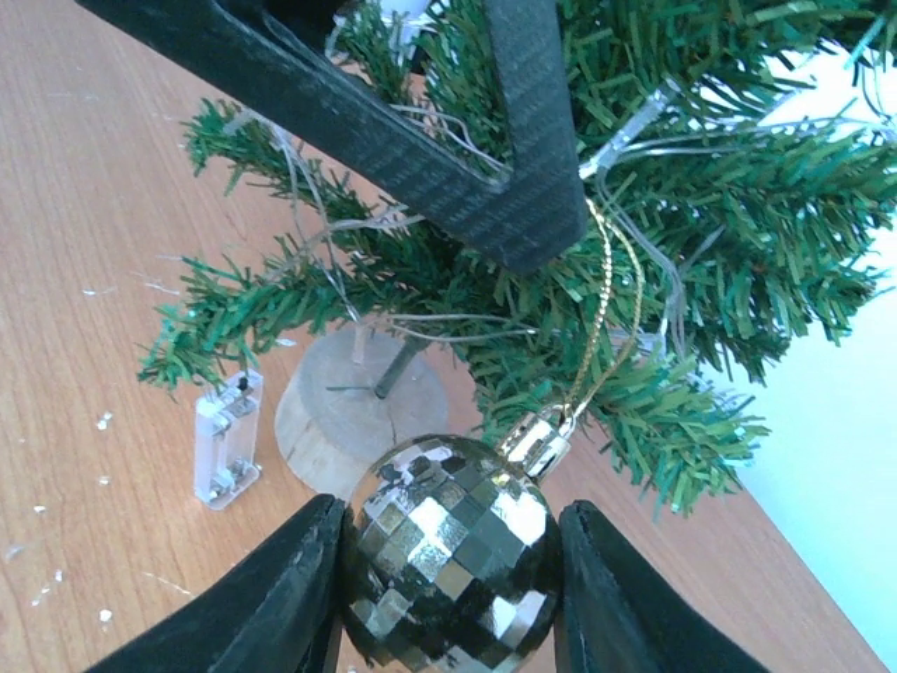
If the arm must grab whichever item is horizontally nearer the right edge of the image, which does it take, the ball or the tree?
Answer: the tree
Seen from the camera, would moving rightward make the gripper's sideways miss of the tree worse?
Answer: no
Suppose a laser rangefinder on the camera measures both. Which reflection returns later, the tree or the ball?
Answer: the tree
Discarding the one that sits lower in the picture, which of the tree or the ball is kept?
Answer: the tree
